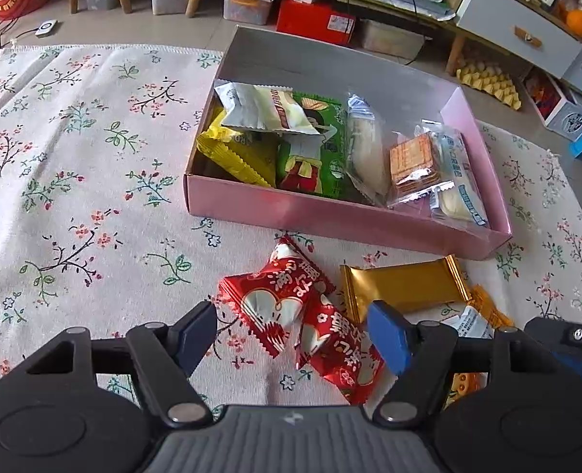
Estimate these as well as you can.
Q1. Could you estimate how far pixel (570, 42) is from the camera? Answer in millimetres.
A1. 745 mm from the camera.

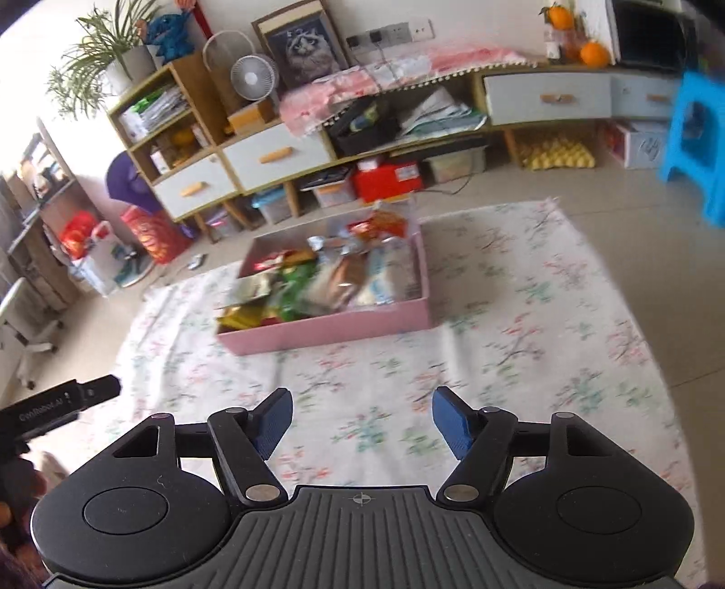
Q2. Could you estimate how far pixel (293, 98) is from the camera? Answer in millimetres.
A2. 949 mm from the camera.

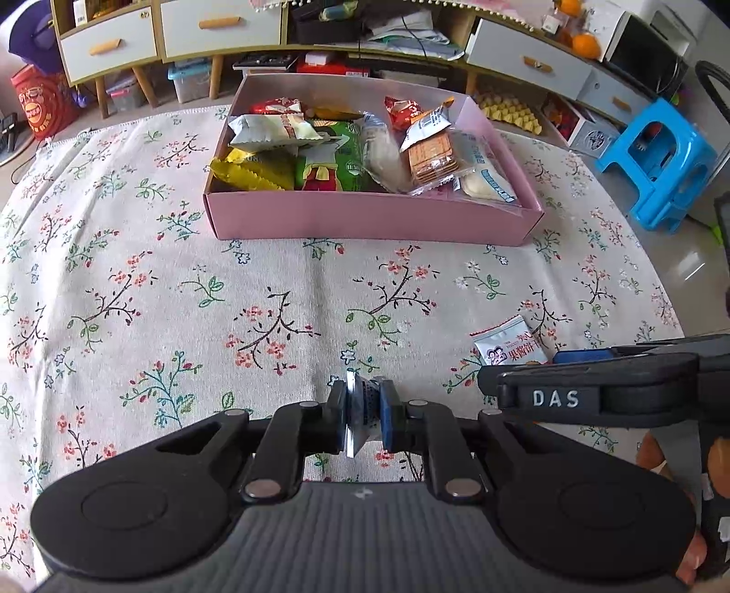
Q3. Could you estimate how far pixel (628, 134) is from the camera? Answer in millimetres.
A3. 845 mm from the camera.

